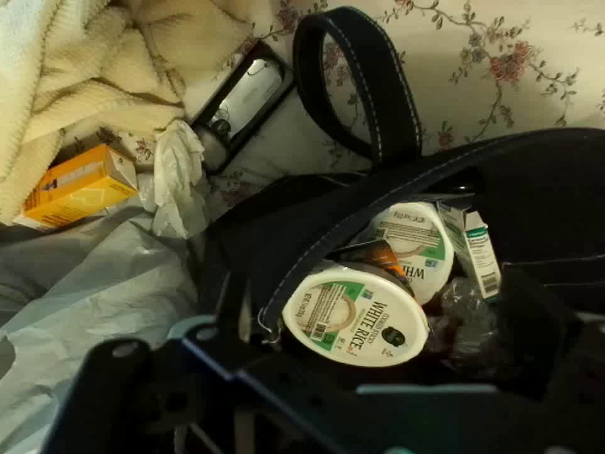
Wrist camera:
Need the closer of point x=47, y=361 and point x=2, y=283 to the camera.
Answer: point x=47, y=361
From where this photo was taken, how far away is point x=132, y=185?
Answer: 51.2 cm
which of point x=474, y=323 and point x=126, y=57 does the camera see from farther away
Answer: point x=474, y=323
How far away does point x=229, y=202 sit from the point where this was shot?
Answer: 55.9 cm
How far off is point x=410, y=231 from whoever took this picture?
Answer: 53.4 cm
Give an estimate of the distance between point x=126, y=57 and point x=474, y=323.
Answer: 46.7 cm
